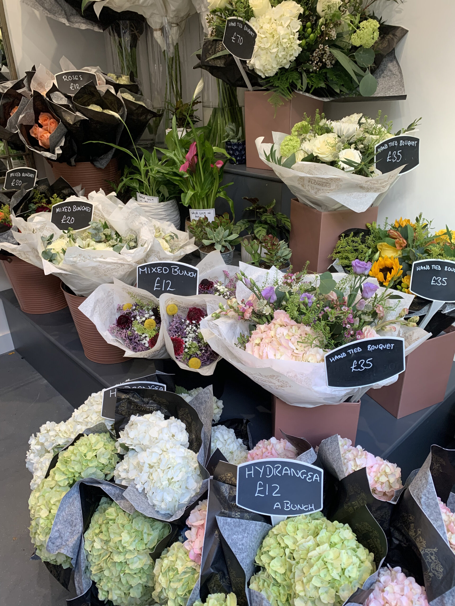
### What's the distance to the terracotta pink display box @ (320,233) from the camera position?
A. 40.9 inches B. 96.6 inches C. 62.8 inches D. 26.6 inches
C. 62.8 inches

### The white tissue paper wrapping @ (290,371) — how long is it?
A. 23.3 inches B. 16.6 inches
B. 16.6 inches

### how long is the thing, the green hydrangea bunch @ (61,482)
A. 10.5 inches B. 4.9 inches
A. 10.5 inches

